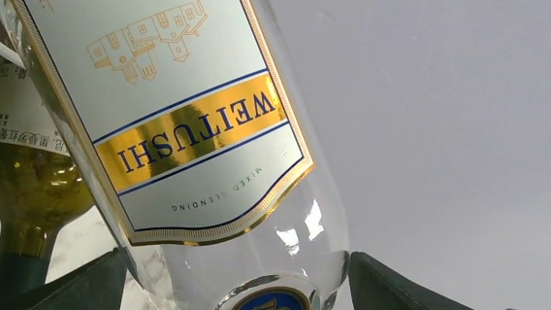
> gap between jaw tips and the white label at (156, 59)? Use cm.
8.1 cm
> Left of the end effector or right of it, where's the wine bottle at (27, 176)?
left
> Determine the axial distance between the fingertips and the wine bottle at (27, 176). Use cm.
6.6 cm
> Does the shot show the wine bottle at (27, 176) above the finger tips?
yes
